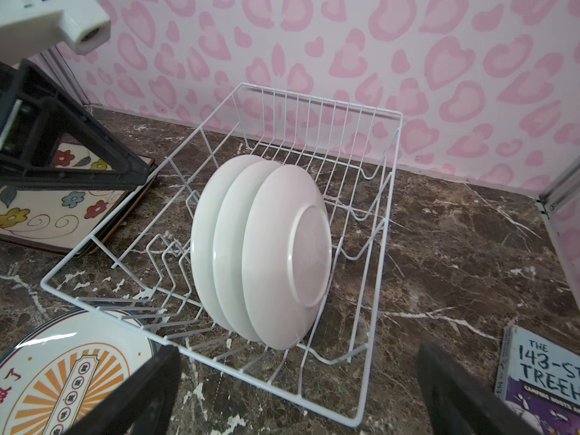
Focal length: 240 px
(1) What's the depth to pixel (179, 393)? Report lengths in cm.
Solution: Roughly 29.3cm.
(2) What's the depth to pixel (239, 228)? Report lengths in cm.
Solution: Roughly 22.5cm.
(3) What's the depth to pixel (54, 357)? Report lengths in cm.
Solution: Roughly 30.9cm.
(4) What's the depth to pixel (241, 417)? Report lengths in cm.
Solution: Roughly 27.9cm.
(5) What's the depth to pixel (91, 280)? Report lengths in cm.
Solution: Roughly 38.1cm.
(6) What's the depth to pixel (289, 57)? Report lengths in cm.
Solution: Roughly 47.7cm.
